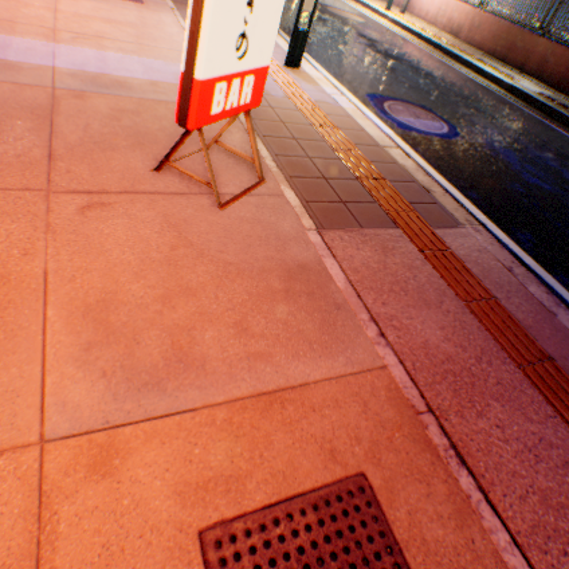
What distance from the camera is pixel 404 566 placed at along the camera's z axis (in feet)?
5.25

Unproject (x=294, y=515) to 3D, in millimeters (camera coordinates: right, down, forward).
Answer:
(44, 800, 1631)

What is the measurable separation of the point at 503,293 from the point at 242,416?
82.9 inches

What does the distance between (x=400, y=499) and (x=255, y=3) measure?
8.42ft

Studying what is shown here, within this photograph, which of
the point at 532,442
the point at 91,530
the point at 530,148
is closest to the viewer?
the point at 91,530

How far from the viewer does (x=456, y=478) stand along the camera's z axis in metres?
1.88

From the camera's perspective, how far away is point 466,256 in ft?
10.5

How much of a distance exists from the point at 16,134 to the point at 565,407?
3.71 metres

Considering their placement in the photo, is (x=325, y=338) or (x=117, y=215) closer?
(x=325, y=338)

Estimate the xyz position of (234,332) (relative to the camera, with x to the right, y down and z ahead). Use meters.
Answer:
(-0.23, 0.21, 2.14)

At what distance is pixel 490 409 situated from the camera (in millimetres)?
2186

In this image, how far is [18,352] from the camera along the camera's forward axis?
1.81m

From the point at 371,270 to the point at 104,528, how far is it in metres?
1.90

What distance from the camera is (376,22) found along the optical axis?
12.6 metres

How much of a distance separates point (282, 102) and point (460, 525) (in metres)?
4.13

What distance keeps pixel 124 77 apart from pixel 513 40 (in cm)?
1208

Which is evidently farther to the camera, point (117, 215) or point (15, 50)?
point (15, 50)

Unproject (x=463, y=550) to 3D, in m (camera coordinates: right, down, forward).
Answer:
(0.67, 0.97, 1.69)

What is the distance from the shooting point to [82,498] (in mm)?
1517

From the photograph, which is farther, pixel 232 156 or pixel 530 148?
pixel 530 148

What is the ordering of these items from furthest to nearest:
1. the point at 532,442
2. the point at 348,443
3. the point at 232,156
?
the point at 232,156
the point at 532,442
the point at 348,443

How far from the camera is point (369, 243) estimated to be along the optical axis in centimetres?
298

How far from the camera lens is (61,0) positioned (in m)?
5.13
